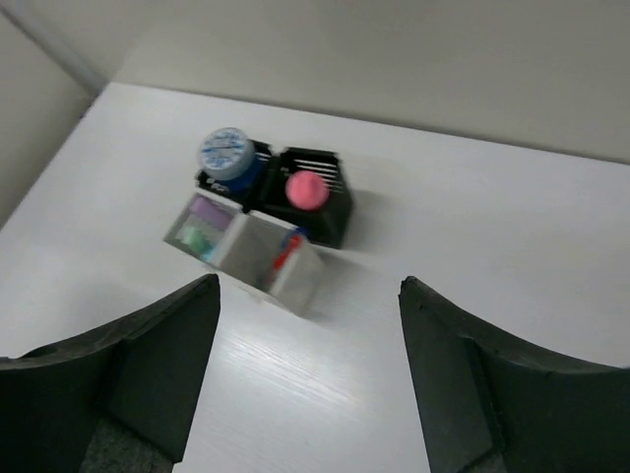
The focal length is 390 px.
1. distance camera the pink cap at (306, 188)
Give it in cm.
Seen from the camera, the pink cap at (306, 188) lies at a depth of 41.5 centimeters.
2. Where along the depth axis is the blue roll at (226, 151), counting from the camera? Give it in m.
Looking through the camera, the blue roll at (226, 151) is about 0.449 meters away.
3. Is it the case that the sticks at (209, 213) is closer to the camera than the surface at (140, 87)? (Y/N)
Y
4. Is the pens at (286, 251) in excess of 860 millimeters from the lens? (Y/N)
N
